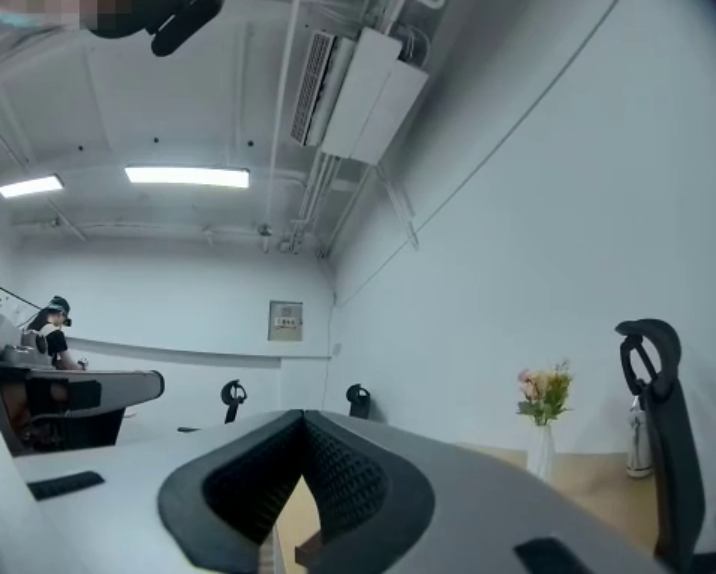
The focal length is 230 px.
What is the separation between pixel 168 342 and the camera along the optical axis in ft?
7.101

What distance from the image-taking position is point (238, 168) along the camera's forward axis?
170.7cm

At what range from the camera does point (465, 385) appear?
117.2cm

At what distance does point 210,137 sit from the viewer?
1.793 metres

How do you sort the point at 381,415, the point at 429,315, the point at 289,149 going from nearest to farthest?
the point at 429,315, the point at 381,415, the point at 289,149

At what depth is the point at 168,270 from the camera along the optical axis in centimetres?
245.5

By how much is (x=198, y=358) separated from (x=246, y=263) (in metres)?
1.506

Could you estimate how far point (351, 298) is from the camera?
2.783 meters

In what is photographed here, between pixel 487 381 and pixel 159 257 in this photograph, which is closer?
pixel 487 381

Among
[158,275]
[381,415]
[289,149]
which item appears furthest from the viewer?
[158,275]

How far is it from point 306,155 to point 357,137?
830 mm

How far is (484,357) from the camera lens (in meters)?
1.095

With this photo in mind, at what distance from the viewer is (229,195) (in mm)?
2464

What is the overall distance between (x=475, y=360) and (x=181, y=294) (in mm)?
3254

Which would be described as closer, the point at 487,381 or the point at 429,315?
the point at 487,381

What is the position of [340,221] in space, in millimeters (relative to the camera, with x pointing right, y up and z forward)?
(-204, 845, 2849)

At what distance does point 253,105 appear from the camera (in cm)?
166.5

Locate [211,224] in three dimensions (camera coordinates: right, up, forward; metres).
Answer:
(-1.911, 0.885, 2.562)

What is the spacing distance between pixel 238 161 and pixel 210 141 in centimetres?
38.2

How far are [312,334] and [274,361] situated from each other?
0.631m

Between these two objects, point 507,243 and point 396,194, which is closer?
point 507,243

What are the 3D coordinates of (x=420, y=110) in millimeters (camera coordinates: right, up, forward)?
(577, 1460, 1660)

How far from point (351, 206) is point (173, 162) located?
2191mm
